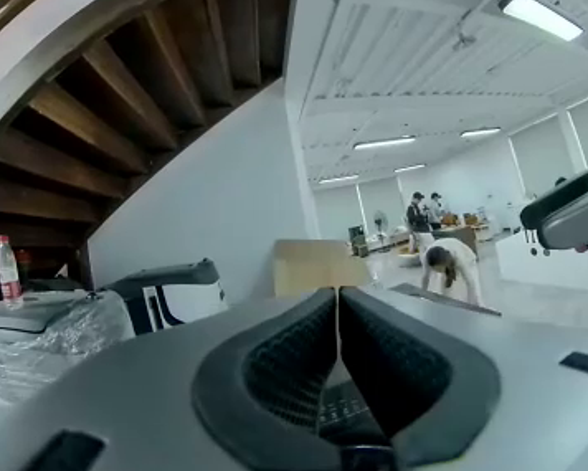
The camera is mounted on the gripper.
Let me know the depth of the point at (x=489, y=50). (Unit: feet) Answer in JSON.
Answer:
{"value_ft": 5.3}
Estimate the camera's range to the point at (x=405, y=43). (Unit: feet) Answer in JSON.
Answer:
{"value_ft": 5.3}
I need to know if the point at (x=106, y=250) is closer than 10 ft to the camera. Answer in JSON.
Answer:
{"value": true}
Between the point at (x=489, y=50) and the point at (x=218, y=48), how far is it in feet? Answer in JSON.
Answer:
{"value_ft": 8.8}
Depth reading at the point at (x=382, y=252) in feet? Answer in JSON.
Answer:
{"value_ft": 18.9}
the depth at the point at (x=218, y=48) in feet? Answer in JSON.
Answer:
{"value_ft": 3.6}
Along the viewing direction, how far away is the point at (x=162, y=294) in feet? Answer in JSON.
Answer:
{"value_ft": 4.5}
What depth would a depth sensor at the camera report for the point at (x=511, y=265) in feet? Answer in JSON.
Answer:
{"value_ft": 9.5}
